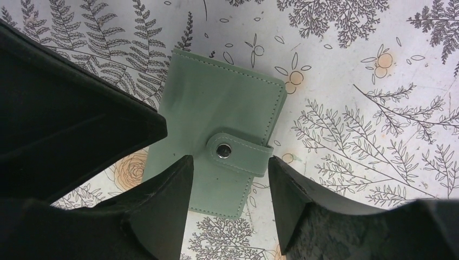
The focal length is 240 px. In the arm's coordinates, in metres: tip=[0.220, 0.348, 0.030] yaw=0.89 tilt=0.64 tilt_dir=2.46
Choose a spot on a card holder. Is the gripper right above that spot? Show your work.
Card holder: at (219, 152)
Where the gripper would land: (230, 158)
Gap right in the picture ≈ -0.007 m
Gap up in the picture ≈ 0.005 m
Picture right, in the arm's axes = (cos(yaw), sin(yaw)) = (cos(0.89), sin(0.89)) = (0.629, 0.777)
Picture up, in the arm's axes = (-sin(yaw), cos(yaw)) = (-0.777, 0.629)
Move = gap right × picture right + gap up × picture up = -0.007 × (0.629, 0.777) + 0.005 × (-0.777, 0.629) = (-0.008, -0.002) m
Goal = tip + move = (0.220, 0.348) + (-0.008, -0.002) = (0.212, 0.346) m
Length of the move = √((-0.008)² + (-0.002)²) = 0.008 m
Lined up (within 0.02 m)? 0.008 < 0.02, so yes
